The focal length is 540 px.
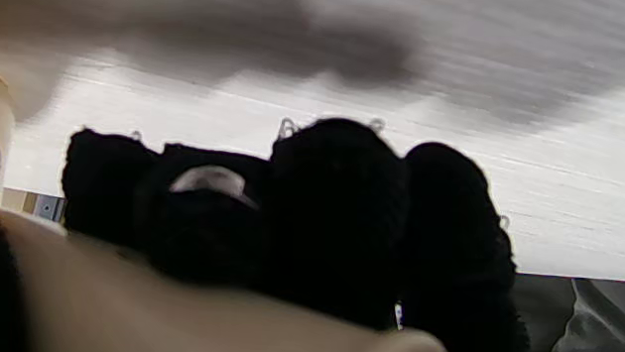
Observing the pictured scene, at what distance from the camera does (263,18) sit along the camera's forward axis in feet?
0.280

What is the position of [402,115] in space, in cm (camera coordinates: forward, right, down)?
(12.6, 2.0, -1.4)

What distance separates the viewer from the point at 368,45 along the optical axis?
91 millimetres

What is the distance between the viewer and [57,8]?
0.088 m

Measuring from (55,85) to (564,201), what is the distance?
0.165 m

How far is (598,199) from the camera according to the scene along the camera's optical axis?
7.39 inches

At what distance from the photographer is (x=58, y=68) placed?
0.120m

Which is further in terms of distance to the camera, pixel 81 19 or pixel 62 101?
pixel 62 101

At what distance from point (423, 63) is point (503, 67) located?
0.51 inches

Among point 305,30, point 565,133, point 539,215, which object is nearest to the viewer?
point 305,30

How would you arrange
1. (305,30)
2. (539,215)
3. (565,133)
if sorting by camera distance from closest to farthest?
(305,30), (565,133), (539,215)

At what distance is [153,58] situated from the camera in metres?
0.107

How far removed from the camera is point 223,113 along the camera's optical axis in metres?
0.140

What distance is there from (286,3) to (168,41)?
1.17 inches

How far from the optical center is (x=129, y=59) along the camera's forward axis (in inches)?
4.30

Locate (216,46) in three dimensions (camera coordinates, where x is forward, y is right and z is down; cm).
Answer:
(9.8, -1.8, -2.4)

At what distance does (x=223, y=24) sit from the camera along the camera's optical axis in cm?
8.8

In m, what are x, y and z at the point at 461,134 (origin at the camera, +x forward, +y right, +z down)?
(0.134, 0.035, -0.010)

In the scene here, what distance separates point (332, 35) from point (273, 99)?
38 millimetres

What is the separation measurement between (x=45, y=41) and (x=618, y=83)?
10.7 centimetres

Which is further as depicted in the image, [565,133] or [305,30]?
[565,133]

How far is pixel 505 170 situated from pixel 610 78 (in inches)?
2.77

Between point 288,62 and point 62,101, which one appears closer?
point 288,62
